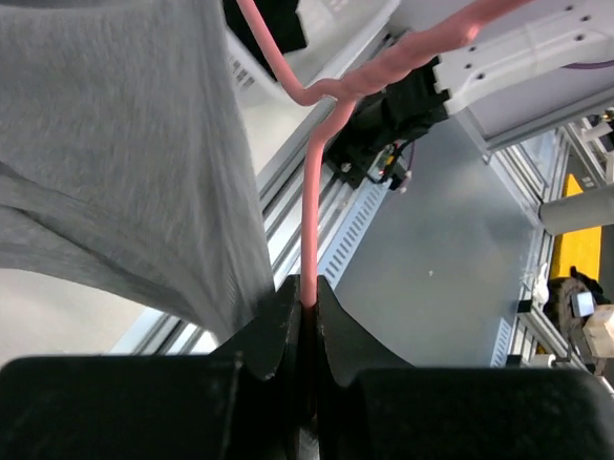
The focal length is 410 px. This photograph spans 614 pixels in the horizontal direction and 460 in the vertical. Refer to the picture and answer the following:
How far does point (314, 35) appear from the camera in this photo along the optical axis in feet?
2.014

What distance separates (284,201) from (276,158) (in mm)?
57

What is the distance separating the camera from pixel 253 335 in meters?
0.090

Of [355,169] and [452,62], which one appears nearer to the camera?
[452,62]

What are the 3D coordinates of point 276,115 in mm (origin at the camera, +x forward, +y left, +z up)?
(542, 40, 152)

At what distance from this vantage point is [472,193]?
0.793 metres

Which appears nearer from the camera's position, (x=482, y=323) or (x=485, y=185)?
(x=482, y=323)

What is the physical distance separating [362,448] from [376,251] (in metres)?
0.567

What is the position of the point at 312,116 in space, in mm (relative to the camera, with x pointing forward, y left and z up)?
(583, -7, 162)

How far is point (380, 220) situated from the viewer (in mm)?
613

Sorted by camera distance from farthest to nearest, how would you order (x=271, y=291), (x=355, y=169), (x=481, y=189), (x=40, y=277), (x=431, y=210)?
(x=481, y=189) → (x=431, y=210) → (x=355, y=169) → (x=40, y=277) → (x=271, y=291)

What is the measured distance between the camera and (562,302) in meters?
1.204

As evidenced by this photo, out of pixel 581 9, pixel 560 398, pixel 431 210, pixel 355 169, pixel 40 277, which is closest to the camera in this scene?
pixel 560 398

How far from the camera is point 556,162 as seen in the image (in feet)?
3.529

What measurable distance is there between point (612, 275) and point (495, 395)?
134.03 inches

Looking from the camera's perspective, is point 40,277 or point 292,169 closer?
point 40,277

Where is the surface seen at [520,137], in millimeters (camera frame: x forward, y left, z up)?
(824, -429, 187)

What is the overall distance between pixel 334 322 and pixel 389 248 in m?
0.527

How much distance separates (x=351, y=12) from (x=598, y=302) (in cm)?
126.2

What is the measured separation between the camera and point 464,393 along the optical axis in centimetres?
3.2

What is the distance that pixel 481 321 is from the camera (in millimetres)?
714

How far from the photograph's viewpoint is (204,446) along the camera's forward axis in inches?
1.18

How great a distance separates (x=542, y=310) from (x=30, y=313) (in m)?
0.879
